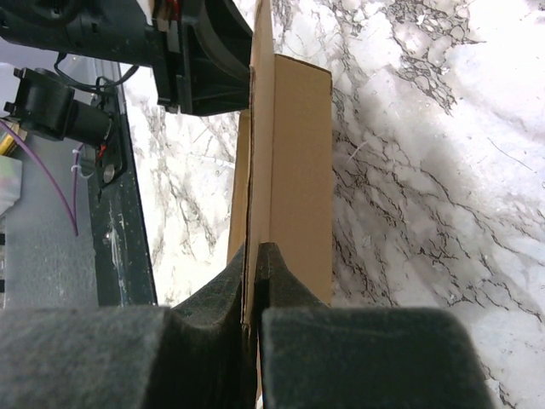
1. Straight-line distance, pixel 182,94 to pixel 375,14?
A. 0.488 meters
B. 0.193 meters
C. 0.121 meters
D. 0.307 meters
B. 0.193 meters
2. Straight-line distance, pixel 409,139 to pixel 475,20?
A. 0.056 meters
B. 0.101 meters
B. 0.101 meters
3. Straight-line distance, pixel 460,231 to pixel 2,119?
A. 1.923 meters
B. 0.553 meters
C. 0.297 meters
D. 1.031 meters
B. 0.553 meters
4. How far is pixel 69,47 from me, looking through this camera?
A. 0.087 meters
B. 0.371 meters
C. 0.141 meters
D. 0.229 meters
D. 0.229 meters
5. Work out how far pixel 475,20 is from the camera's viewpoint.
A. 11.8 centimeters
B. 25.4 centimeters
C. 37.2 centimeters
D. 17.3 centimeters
B. 25.4 centimeters
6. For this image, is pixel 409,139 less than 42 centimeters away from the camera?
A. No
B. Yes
B. Yes
